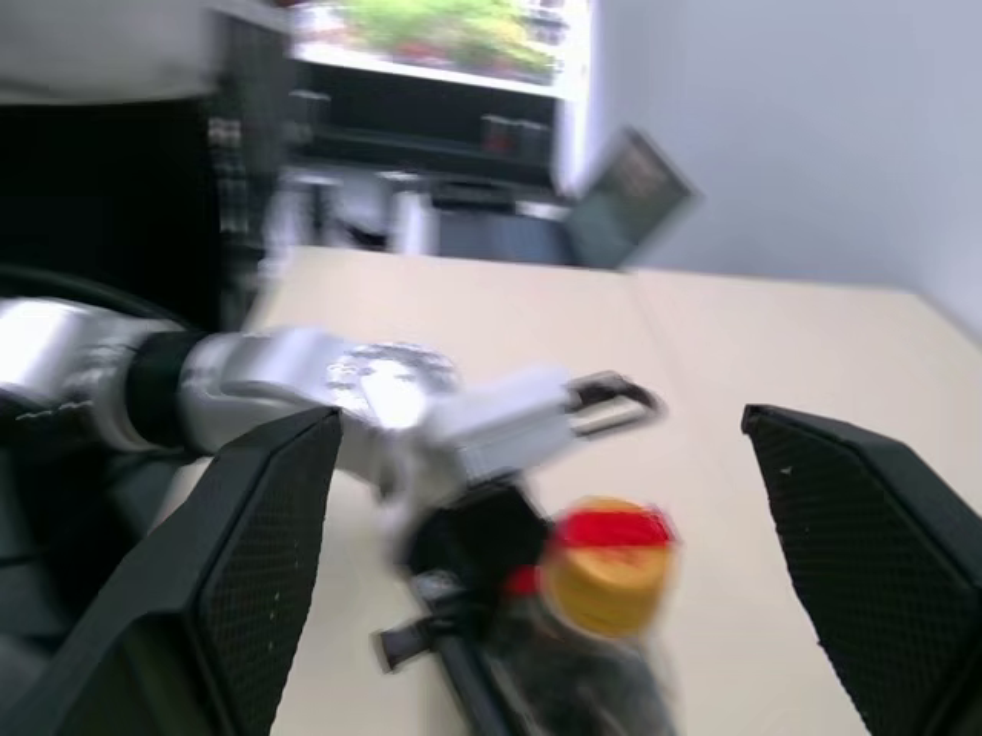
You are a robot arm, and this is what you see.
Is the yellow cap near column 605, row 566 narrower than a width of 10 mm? no
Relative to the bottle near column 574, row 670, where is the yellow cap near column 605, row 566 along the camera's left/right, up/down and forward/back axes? right by 4 mm, up by 37 mm, back by 23 mm
